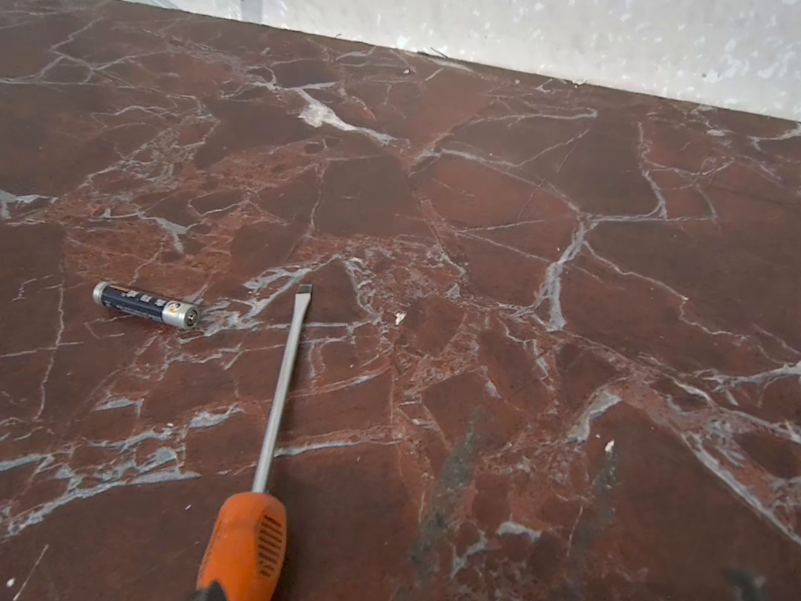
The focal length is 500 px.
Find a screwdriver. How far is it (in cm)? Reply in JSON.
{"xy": [243, 559], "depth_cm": 14.2}
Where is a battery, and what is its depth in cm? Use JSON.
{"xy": [129, 300], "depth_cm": 20.9}
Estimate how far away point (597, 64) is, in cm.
40.1
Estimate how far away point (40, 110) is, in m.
0.298
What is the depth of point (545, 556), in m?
0.169
